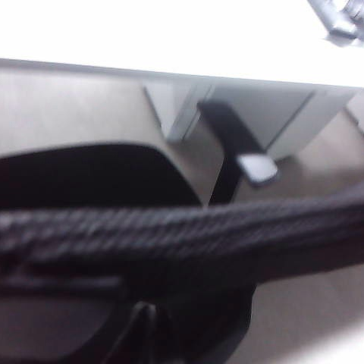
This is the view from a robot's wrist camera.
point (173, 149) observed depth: 146.2 cm.
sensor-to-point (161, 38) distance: 57.2 cm.
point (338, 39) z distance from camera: 86.5 cm.
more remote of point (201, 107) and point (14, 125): Point (14, 125).
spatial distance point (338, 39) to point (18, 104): 113.3 cm.
